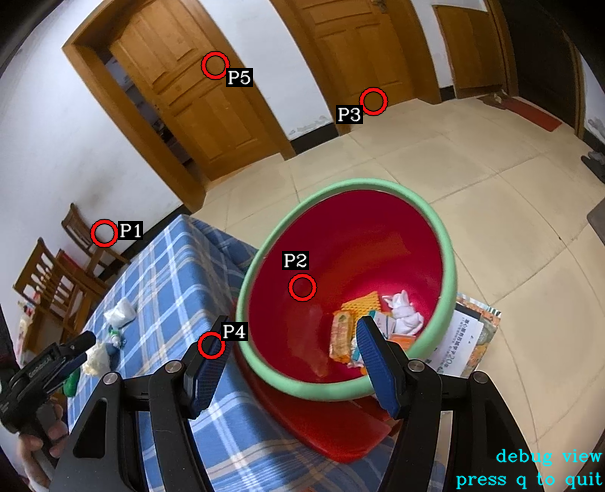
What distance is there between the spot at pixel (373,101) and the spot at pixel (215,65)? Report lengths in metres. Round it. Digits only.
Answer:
1.26
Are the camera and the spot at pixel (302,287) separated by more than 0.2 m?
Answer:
yes
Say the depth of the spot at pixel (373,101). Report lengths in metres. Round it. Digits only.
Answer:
1.53
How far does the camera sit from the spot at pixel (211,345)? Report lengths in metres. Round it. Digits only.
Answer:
0.09
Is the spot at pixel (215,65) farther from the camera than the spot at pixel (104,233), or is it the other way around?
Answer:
spot at pixel (104,233)
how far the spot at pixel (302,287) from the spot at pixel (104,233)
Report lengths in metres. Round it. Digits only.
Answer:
2.36
